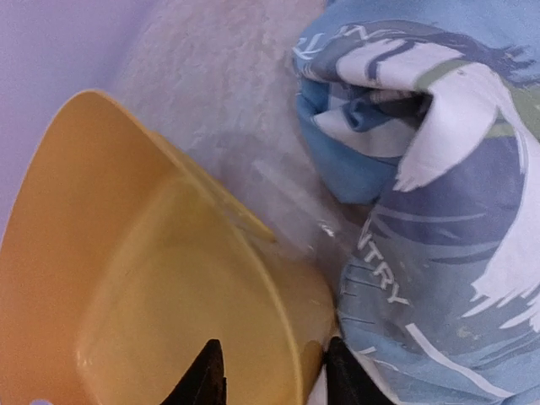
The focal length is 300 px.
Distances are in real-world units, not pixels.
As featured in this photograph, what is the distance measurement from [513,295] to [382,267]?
0.164ft

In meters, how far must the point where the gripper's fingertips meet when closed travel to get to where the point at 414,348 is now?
0.05

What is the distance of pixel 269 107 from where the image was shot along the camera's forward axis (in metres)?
0.23

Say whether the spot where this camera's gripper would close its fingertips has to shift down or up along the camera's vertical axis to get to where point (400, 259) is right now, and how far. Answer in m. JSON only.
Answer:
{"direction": "up", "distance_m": 0.032}

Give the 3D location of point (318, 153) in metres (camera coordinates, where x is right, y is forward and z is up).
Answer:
(0.029, 0.175, 0.029)

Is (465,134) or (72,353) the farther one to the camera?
(72,353)

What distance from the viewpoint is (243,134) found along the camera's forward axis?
9.11 inches

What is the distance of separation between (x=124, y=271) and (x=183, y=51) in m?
0.25

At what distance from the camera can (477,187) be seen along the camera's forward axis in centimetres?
6.8

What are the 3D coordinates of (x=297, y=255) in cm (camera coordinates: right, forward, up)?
(1.7, 18.5, -3.3)

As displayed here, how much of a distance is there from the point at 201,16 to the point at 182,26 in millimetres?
30

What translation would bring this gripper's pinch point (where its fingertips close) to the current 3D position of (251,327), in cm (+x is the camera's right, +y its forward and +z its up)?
(-1.4, 9.0, -3.1)

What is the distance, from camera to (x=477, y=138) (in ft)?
0.22

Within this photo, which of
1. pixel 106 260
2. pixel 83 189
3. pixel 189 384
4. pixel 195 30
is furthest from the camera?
pixel 195 30

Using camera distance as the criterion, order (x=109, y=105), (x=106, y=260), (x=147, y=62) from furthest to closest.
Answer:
(x=147, y=62), (x=106, y=260), (x=109, y=105)

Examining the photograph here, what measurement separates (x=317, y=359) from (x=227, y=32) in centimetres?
30.4

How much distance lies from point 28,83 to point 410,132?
417 mm

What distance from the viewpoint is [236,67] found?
0.26 metres

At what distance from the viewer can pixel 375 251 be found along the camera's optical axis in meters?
0.11

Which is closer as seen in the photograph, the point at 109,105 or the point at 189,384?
the point at 189,384

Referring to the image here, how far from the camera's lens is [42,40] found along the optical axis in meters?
0.27

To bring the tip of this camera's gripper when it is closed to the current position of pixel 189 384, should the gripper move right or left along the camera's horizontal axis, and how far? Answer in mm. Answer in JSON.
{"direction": "left", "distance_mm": 22}

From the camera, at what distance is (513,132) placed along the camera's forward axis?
0.07 meters

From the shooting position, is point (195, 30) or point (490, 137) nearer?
point (490, 137)

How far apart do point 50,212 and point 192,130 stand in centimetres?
14.2

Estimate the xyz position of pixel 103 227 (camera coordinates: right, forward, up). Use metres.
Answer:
(-0.138, 0.219, -0.020)

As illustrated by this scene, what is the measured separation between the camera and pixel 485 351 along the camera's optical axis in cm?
7.9
